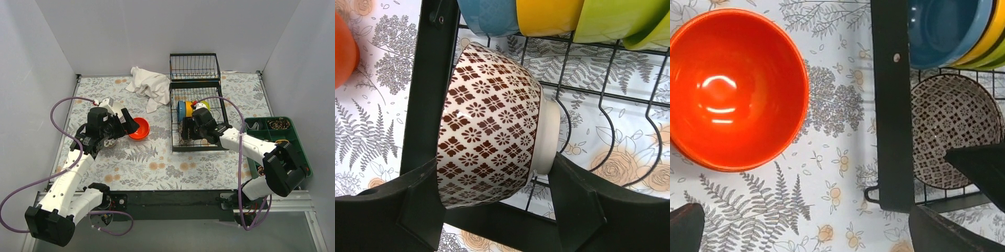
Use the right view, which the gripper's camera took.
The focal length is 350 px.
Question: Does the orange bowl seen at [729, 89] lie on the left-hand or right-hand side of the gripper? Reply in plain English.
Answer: The side of the gripper that the orange bowl seen at [729, 89] is on is the left.

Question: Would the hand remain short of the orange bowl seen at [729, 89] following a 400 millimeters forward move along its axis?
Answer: nope

